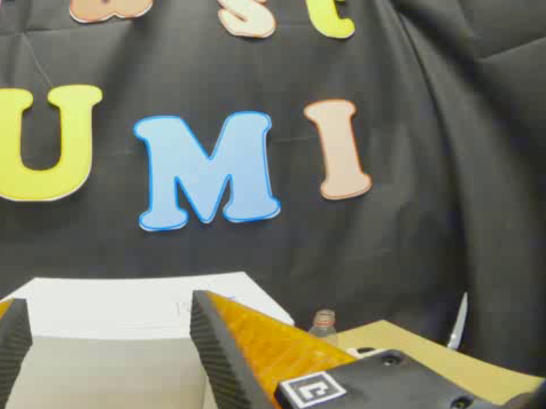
Pixel x=242, y=44 sits 99.0 centimetres from the camera.
Pixel x=115, y=401 has a depth from the camera of 40.5 centimetres.
A straight line from pixel x=242, y=44 to pixel x=103, y=8 would be 44.4 centimetres long.
The distance of pixel x=274, y=95 from pixel x=226, y=360 is about 99.6 centimetres.
Pixel x=115, y=401 lies at a distance from pixel x=286, y=42 of about 111.0 centimetres.
Of pixel x=103, y=8 and pixel x=286, y=42, the one in front from the camera's view is pixel x=103, y=8.
The z-distance from the camera to pixel x=226, y=360 is 10.6 centimetres.
In camera coordinates, pixel x=190, y=266 has a depth of 89.2 centimetres.
